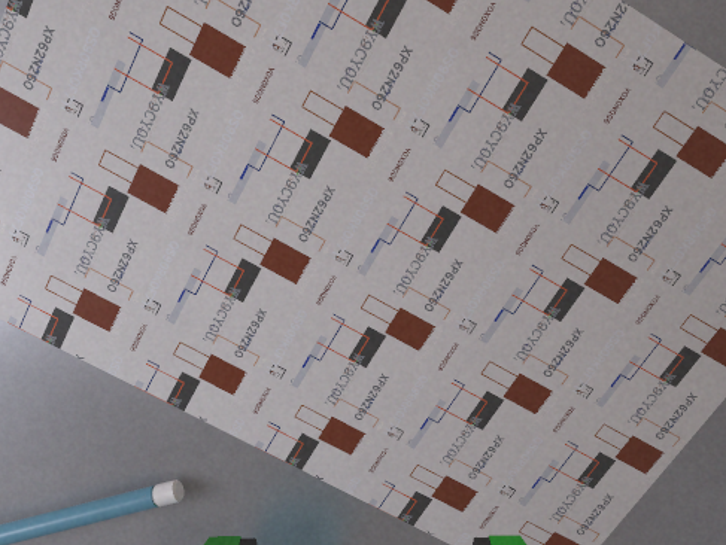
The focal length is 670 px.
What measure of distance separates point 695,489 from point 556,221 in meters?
0.131

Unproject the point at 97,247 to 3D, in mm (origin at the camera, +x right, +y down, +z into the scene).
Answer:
(-99, -9, 250)

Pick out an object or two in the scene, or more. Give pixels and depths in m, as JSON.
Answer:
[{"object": "pen", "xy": [76, 515], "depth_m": 0.275}]

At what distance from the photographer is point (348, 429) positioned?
268mm

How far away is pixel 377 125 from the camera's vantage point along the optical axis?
0.234 meters

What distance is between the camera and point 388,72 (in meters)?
0.228

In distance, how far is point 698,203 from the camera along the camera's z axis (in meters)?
0.238

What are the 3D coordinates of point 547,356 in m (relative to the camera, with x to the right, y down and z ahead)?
(0.071, 0.033, 0.256)

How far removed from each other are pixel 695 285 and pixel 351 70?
0.148 m

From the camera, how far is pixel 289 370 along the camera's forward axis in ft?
0.858

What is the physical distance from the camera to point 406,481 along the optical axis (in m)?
0.275

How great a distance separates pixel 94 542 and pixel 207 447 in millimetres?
73

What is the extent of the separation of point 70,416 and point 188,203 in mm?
105

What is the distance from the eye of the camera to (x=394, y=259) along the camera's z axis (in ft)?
0.811

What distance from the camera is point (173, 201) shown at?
24.4 centimetres
